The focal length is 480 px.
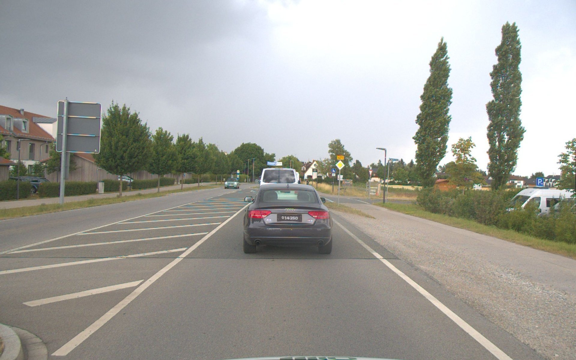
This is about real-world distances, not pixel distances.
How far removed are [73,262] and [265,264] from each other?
11.1 ft

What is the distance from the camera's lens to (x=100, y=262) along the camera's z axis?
869cm

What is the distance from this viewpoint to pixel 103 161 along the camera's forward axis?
39.2m

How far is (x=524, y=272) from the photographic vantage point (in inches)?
364

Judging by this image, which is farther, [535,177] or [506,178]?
[506,178]

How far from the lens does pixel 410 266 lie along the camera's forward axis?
28.1 feet

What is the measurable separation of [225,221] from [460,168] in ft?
72.0

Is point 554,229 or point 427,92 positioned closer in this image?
point 554,229

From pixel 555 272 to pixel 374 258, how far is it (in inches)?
138

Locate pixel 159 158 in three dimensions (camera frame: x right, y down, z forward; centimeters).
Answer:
(-1421, -186, 5176)

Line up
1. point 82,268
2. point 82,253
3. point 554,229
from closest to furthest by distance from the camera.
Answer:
point 82,268, point 82,253, point 554,229

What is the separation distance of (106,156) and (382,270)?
35.3 metres

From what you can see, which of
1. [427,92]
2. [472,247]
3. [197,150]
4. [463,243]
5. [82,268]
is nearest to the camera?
[82,268]

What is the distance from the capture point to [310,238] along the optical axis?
8.88 m

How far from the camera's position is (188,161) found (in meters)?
63.5

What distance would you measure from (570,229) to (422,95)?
3420cm

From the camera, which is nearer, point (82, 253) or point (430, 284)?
point (430, 284)

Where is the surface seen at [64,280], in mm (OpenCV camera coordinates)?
(-3341, 1437, 7081)

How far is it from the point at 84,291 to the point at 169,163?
154ft

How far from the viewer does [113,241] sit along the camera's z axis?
37.7ft

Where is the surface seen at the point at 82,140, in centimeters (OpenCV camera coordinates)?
(-1231, -206, 2837)

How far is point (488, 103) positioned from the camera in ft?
162

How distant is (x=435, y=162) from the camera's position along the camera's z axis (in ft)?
158
